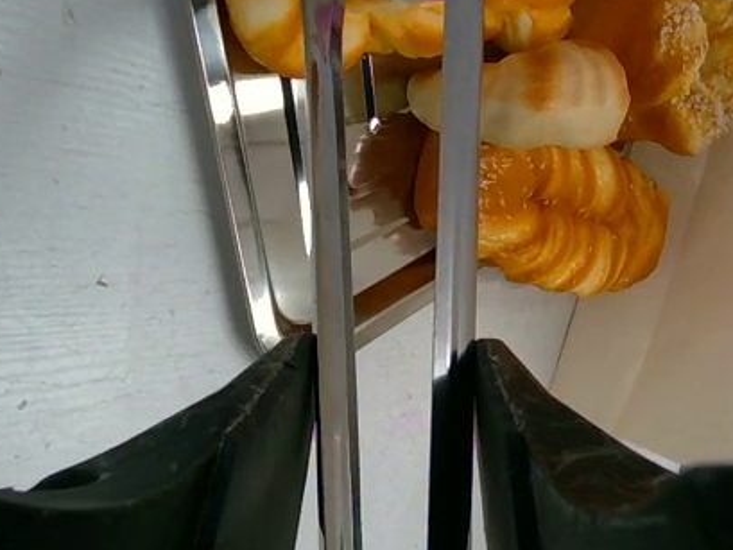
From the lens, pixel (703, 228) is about 47 centimeters away.
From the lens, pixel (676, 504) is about 4 centimeters away.
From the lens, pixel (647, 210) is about 43 centimeters away.
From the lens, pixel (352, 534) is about 14 centimeters away.
